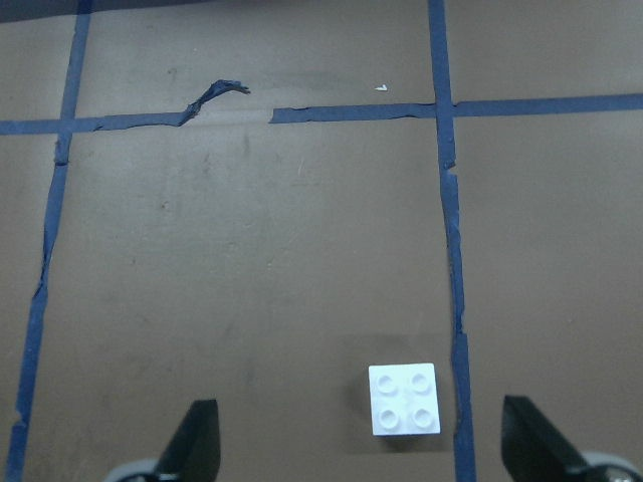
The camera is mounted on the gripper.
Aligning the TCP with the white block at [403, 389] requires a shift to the right.
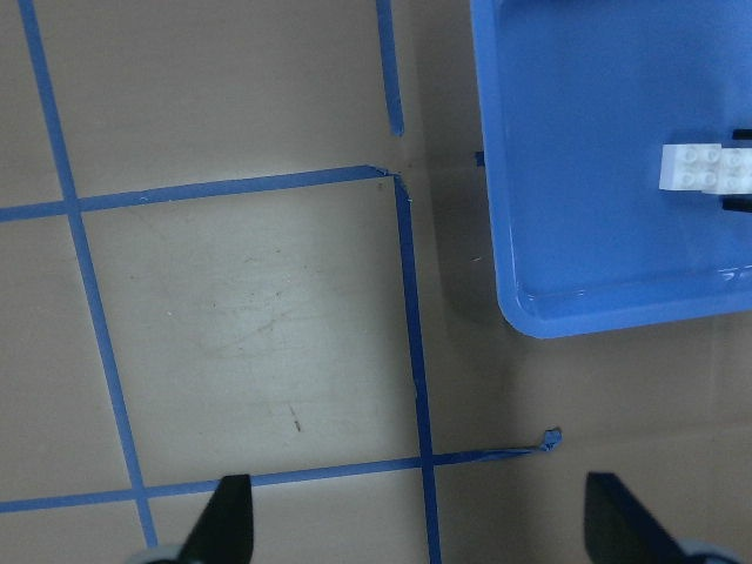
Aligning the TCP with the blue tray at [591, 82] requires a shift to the right.
